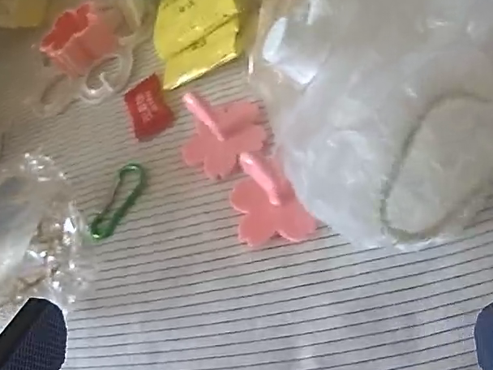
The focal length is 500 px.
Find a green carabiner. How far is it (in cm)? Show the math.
Location: (104, 224)
Opposite edges: (97, 240), (141, 165)
Span in the image = √((141 - 97)² + (240 - 165)²) = 87 px
Actual span ≈ 4.6 cm
Distance = focal length · actual span / span in the image = 500 · 4.6 / 87 = 26.4 cm
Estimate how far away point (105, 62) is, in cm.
32.7
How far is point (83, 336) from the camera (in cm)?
21.7
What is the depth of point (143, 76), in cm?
30.7
